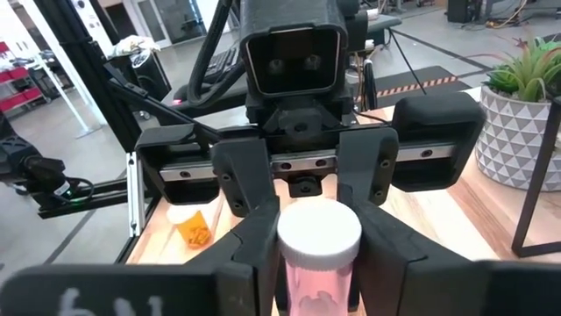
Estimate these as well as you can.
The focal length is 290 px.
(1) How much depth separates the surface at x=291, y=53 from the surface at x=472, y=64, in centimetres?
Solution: 269.7 cm
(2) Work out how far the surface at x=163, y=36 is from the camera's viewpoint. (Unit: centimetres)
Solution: 462.7 cm
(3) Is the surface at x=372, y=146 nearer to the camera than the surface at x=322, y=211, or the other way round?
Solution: the surface at x=322, y=211
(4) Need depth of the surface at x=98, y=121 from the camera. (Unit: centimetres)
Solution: 370.0 cm
